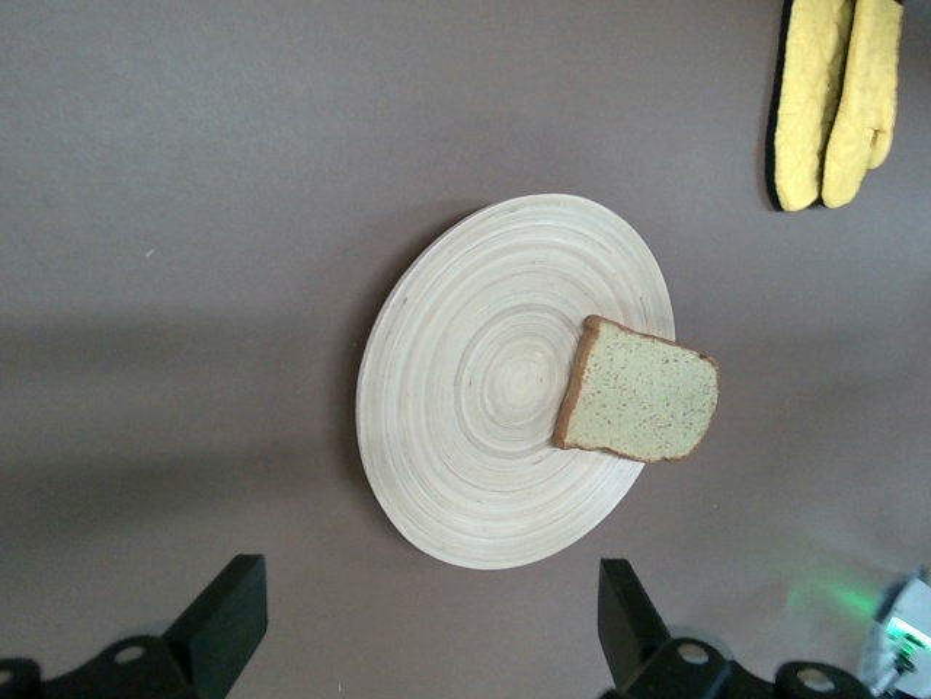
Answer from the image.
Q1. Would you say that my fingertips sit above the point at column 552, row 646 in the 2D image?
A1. Yes.

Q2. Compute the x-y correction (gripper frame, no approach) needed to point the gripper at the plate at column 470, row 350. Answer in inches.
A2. 0.4 in to the right, then 1.7 in up.

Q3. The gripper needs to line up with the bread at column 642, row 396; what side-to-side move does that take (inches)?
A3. 6.3 in to the right.

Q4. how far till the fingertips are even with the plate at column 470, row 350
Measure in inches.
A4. ~10.4 in.

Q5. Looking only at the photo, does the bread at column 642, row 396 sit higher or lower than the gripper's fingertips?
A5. Higher.

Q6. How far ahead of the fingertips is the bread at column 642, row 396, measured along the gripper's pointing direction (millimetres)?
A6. ~325 mm.

